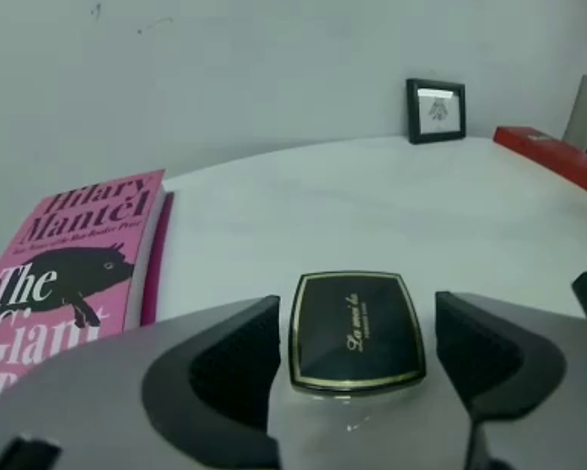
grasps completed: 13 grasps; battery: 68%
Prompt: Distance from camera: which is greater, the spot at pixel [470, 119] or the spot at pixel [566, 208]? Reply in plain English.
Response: Farther: the spot at pixel [470, 119]

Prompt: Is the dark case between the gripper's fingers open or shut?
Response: The dark case is shut.

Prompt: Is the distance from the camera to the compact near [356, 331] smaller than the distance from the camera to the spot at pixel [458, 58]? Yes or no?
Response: yes

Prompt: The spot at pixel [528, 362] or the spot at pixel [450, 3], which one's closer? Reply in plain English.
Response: The spot at pixel [528, 362] is closer.

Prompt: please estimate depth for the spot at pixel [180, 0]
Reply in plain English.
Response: Maybe 18.4 centimeters.

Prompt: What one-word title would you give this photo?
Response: Gripping

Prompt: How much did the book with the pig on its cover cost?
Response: Can't tell from the photo.

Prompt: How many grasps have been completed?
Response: 13 grasps have been completed.

